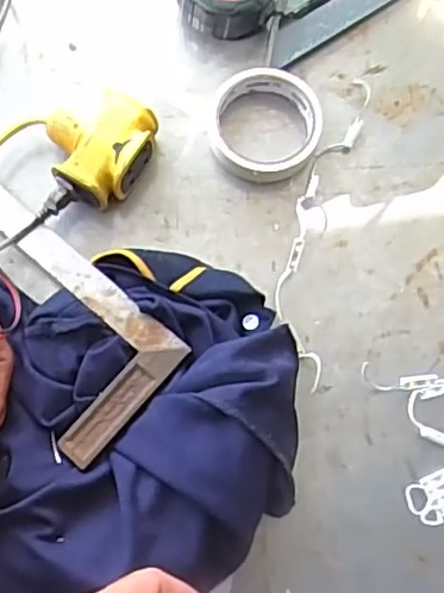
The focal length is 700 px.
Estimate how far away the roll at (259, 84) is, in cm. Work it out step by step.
Edges: (208, 125), (323, 124)
True span ≈ 9.5 cm
Span in pixels = √((323 - 208)² + (125 - 124)²) = 115 px
Distance from the camera = focal length × true span / span in pixels = 700 × 9.5 / 115 = 57.8 cm
